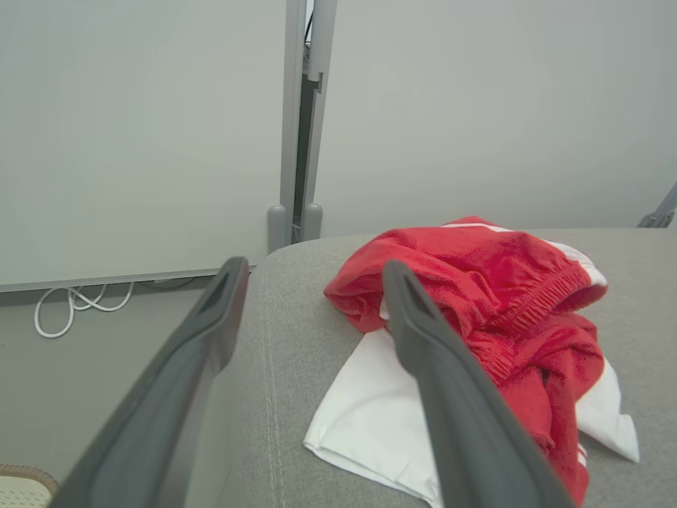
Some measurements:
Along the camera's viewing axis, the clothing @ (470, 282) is 23.1 cm out.
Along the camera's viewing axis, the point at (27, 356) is 62.2 cm out.
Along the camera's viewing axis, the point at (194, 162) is 61.8 cm out.
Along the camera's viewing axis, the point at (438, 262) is 23.3 cm out.
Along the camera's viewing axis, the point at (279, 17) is 51.9 cm out.
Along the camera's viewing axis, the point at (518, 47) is 63.7 cm out.
